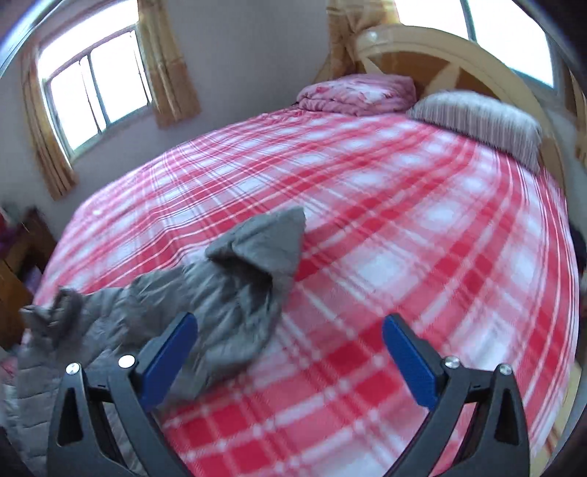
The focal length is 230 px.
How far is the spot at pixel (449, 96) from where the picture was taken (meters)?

0.566

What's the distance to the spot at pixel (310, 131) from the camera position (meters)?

0.712

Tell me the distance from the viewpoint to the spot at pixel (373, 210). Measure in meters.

0.320

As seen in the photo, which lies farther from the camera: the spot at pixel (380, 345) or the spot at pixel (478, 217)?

spot at pixel (478, 217)

